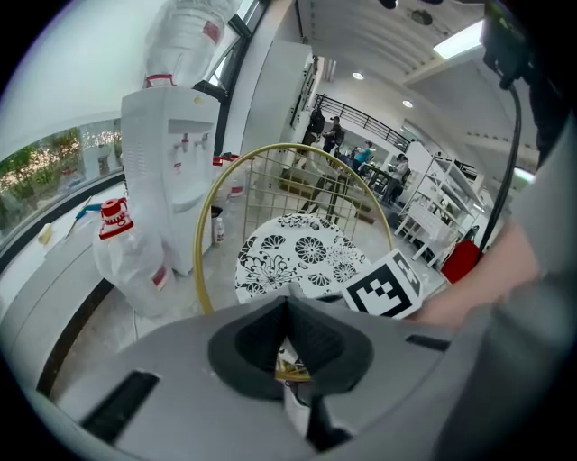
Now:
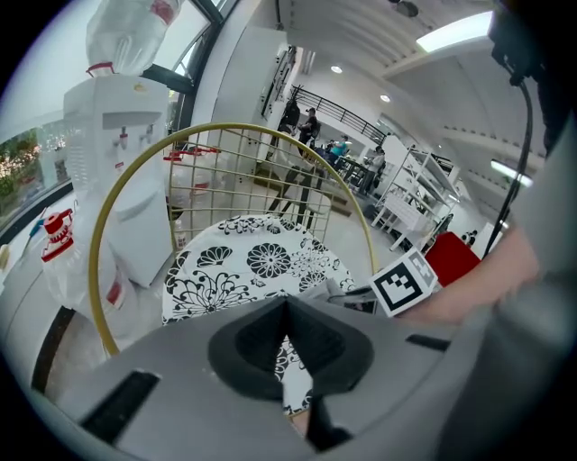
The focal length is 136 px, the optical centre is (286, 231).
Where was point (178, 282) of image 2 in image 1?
[249, 258]
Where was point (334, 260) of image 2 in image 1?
[360, 255]
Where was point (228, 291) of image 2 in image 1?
[282, 269]
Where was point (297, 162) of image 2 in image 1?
[325, 171]
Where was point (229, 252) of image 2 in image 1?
[283, 240]
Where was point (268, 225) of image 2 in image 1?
[311, 222]
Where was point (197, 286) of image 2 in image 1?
[261, 263]
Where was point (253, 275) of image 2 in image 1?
[299, 260]
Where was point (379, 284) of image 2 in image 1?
moved
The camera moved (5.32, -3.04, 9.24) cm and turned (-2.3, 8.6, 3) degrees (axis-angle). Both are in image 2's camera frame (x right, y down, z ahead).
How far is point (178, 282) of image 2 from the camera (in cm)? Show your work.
In image 1: (249, 258)
Lens distortion: too large to triangulate
Depth by eye ≈ 17.8 cm
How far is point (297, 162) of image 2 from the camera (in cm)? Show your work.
In image 1: (325, 171)
Lens distortion: small
With the camera's turn undone = (325, 171) rotated by (2.3, -8.6, -3) degrees = (301, 165)
Parallax in x = 301 − 297 = 4 px, too small to triangulate
Depth by eye ≈ 102.0 cm
